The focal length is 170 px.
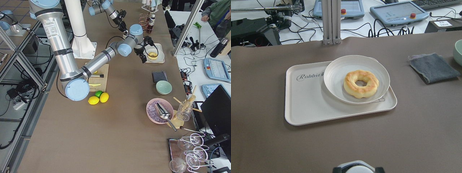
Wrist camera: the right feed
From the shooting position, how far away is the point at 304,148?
1.276ft

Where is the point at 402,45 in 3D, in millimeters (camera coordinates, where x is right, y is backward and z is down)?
(221, -663, -167)

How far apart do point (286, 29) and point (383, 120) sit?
73.4cm

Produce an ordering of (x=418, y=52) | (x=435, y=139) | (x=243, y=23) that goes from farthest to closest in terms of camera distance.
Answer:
1. (x=243, y=23)
2. (x=418, y=52)
3. (x=435, y=139)

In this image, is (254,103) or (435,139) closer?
(435,139)

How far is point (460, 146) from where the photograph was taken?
1.326 ft

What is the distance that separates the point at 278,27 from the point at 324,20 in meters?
0.411

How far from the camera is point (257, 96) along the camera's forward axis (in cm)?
47.9

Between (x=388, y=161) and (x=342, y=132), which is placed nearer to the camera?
(x=388, y=161)

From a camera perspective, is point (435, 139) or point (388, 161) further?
point (435, 139)

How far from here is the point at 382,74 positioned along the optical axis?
532mm

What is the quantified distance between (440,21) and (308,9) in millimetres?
765

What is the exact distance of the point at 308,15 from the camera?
1010 millimetres

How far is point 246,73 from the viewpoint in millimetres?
537

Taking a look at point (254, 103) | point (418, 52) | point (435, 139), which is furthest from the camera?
point (418, 52)

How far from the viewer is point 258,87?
19.70 inches

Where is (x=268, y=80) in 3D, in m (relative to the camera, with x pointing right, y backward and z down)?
(-0.242, -0.521, -0.023)

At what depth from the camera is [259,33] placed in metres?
0.654

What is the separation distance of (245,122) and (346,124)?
0.258 m

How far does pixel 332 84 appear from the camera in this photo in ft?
1.668

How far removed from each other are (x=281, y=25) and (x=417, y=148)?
83.6 cm

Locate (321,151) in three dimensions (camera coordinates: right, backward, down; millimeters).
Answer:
(-57, -385, 148)

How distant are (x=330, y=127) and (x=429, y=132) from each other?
25.0 cm
